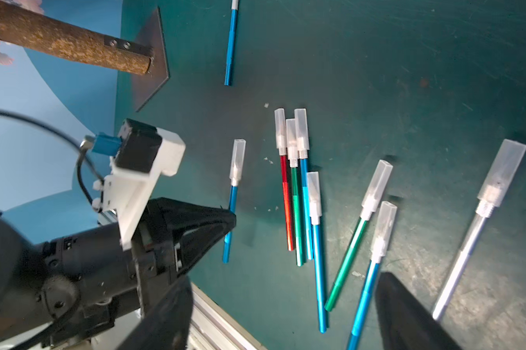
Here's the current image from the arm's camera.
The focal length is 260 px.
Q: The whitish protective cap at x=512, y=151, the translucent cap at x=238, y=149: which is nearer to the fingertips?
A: the whitish protective cap
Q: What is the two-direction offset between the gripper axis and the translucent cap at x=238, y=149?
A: left by 5.5 cm / down by 6.9 cm
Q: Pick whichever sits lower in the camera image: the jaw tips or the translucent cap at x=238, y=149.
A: the jaw tips
